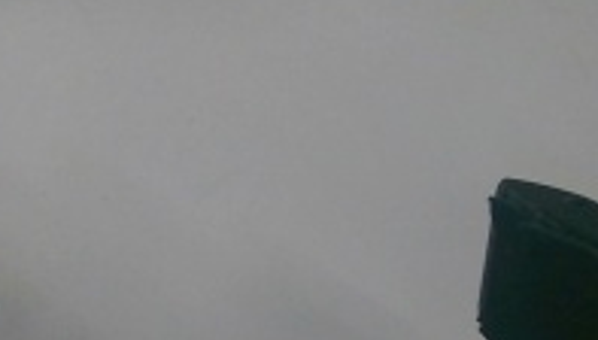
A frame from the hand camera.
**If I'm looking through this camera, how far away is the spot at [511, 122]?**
About 24.4 cm.

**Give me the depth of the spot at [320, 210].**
About 18.2 cm.

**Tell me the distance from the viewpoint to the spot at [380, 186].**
About 19.8 cm.

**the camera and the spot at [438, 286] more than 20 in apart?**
No.

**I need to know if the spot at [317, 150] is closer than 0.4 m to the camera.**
Yes.

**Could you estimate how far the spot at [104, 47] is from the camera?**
About 19.0 cm.

